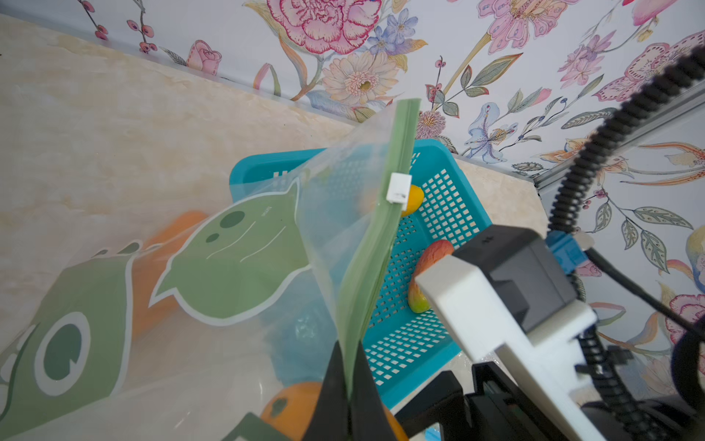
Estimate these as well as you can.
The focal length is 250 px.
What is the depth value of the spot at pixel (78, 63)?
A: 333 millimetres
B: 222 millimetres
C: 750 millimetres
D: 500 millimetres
A

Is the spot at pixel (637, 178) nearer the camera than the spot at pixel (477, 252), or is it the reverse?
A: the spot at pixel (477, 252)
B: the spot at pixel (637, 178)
A

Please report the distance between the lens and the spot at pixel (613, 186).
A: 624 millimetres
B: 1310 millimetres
A

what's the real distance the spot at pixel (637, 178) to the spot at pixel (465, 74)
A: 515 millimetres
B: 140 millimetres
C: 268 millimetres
A

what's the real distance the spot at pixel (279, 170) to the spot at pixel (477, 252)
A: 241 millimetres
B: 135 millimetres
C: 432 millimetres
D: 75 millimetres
A

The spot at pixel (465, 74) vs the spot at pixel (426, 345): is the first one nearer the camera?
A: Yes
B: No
B

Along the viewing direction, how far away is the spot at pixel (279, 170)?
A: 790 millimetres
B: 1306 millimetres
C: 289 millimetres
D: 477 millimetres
C

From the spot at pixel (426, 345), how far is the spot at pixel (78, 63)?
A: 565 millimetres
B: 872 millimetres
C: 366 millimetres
A

